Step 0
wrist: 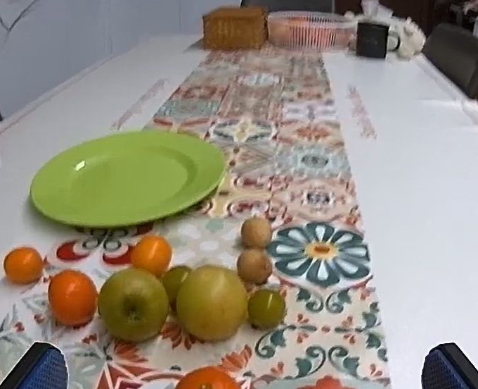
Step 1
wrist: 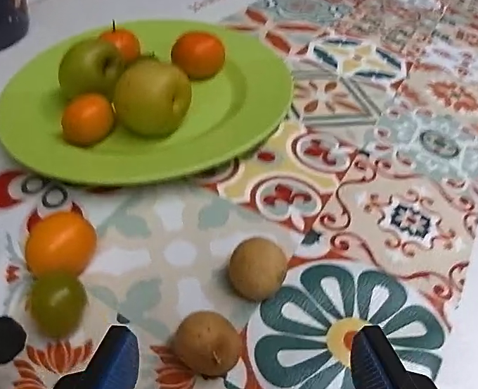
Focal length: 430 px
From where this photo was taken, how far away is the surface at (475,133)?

It's about 316 mm away.

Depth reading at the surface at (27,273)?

The camera is 207 mm from the surface at (27,273).

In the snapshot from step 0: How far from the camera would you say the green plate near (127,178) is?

Roughly 485 mm.

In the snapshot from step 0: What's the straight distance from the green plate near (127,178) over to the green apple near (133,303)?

Looks like 243 mm.

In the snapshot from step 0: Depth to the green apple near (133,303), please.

It's about 267 mm away.

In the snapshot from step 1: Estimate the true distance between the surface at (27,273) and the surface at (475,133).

Looks like 336 mm.

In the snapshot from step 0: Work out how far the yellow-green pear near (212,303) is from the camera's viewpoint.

270 mm from the camera.

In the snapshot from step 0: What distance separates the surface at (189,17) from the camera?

I'd say 2111 mm.

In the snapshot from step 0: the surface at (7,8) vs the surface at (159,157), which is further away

The surface at (7,8), I'd say.

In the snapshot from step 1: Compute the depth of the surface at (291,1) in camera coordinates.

Close to 490 mm.

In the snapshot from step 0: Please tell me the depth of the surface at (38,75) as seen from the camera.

It's 1540 mm away.

